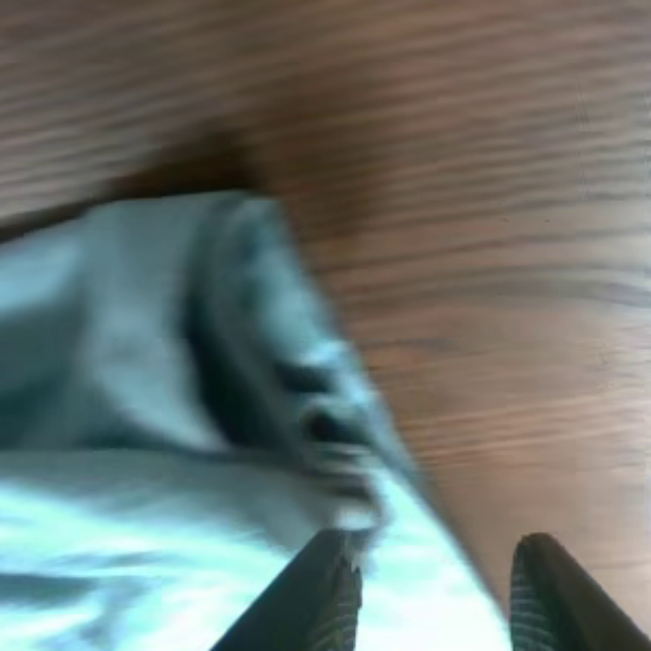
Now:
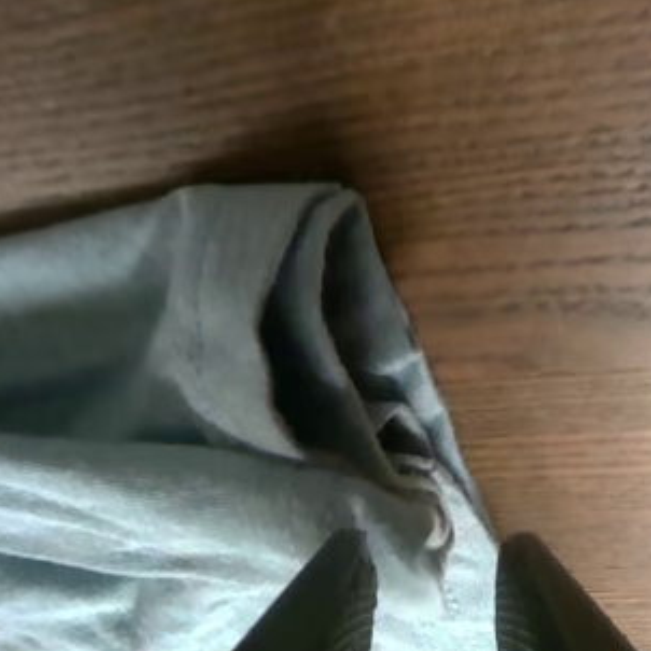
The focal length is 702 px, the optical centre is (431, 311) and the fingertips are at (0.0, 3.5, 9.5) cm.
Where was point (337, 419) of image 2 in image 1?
[256, 410]
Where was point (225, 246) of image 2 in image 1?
[138, 256]
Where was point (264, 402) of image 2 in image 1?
[189, 399]
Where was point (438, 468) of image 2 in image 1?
[366, 452]
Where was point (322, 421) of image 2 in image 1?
[244, 413]
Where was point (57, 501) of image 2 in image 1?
[1, 511]
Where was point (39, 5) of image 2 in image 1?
out of view
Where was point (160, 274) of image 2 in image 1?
[83, 287]
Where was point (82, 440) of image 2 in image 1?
[29, 451]
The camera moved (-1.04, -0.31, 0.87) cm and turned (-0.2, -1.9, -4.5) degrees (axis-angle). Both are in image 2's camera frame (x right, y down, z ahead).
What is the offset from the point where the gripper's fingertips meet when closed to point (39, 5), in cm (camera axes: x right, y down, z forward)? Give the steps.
Match in image 1: out of view, so can't triangulate
Depth by eye ≈ 9.9 cm
Right of the camera = (x - centre x) · depth / focal length = (39 - 431) · 9.9 / 702 = -5.5 cm
Down from the camera = (y - centre y) · depth / focal length = (5 - 311) · 9.9 / 702 = -4.3 cm
From the fingertips = (right, down, depth) - fingertips = (-5.5, -4.3, 9.9) - (0.0, 3.5, 9.5) = (-5.5, -7.8, 0.4) cm
Between the fingers? no
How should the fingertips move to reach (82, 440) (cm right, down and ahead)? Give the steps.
Match in image 1: (29, 451)
Lens distortion: small
Corrected for the turn = (29, 451) rotated by (0.2, 1.9, 4.5) degrees = (50, 415)
Parallax in x = 50 - 82 = -32 px
Pixels from centre = 50 - 431 = -381 px
Depth = (focal length · move right - pixels from centre · move ahead) / parallax = (702 · (-1.04) - (-381) · 0.87) / (-32) = (-730.08 - (-331.47)) / (-32) = -398.61 / (-32) = 12.5 cm
Right of the camera = (x - centre x) · depth / focal length = (82 - 431) · 12.5 / 702 = -6.2 cm
Down from the camera = (y - centre y) · depth / focal length = (440 - 311) · 12.5 / 702 = 2.3 cm
From the fingertips = (right, down, depth) - fingertips = (-6.2, 2.3, 12.5) - (0.0, 3.5, 9.5) = (-6.2, -1.2, 3.0) cm
Between the fingers? no
